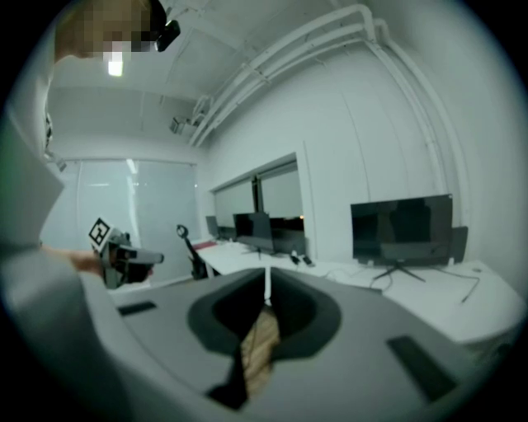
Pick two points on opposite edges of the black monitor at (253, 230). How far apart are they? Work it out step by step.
Real size: about 35.9 cm
Edge pixels: (251, 213), (255, 248)
Size in the image = sqrt((255 - 251)^2 + (248 - 213)^2) = 35 px
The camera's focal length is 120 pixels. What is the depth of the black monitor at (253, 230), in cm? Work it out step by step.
Depth = focal length * real size / size in the image = 120 * 35.9 / 35 = 123.1 cm
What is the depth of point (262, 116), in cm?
143.9
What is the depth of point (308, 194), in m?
1.08
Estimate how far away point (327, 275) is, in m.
0.72
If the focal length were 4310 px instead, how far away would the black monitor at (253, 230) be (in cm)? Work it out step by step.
Depth = focal length * real size / size in the image = 4310 * 35.9 / 35 = 4420.8 cm
